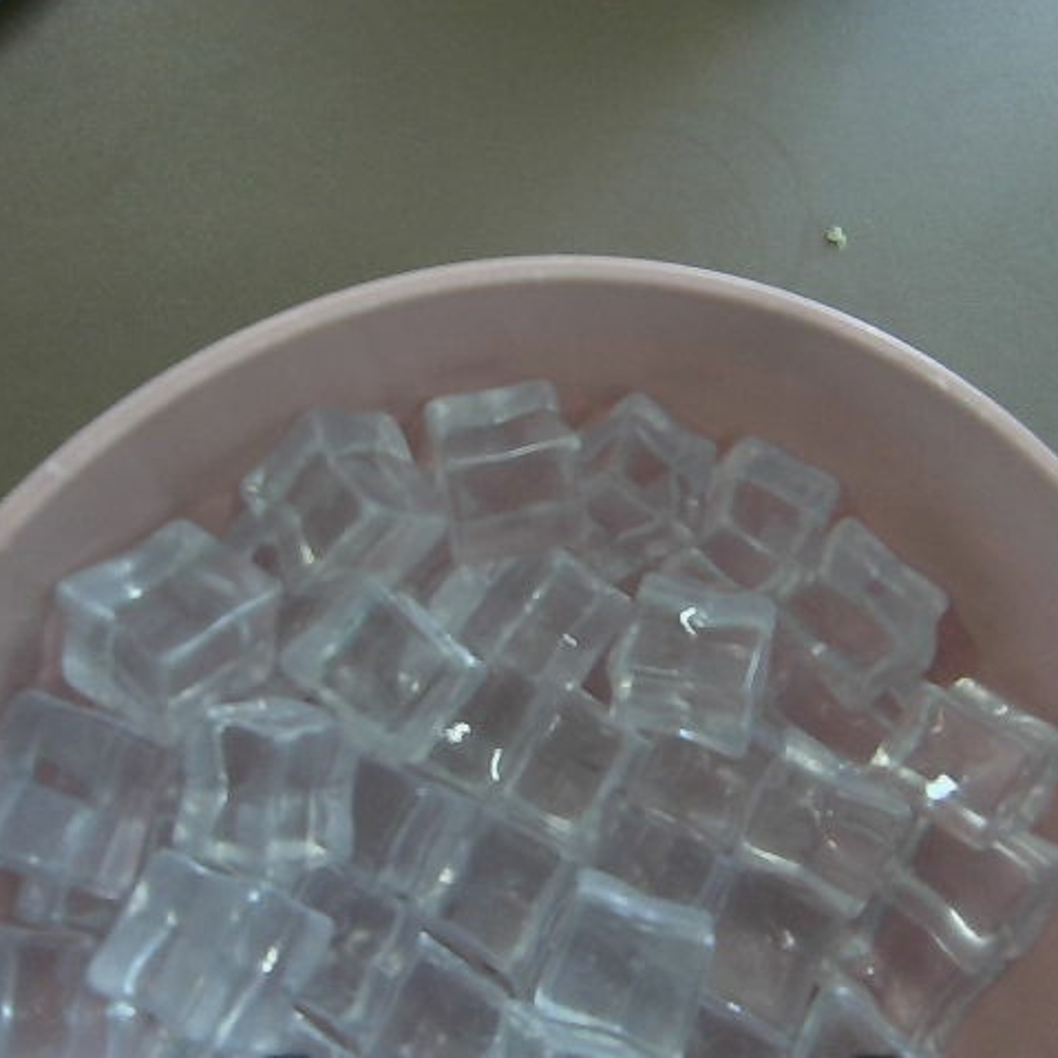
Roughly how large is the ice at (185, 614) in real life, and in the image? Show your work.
Real span ≈ 3.0 cm
Edge pixels: (75, 688), (255, 568)
Span in pixels = √((255 - 75)² + (688 - 568)²) = 216 px
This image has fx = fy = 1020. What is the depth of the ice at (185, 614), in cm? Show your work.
Depth = focal length × real span / span in pixels = 1020 × 3.0 / 216 = 14.2 cm
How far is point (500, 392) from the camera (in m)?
0.165
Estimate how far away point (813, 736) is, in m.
0.180
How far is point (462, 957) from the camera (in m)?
0.175
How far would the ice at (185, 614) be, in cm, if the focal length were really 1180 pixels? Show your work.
Depth = focal length × real span / span in pixels = 1180 × 3.0 / 216 = 16.4 cm
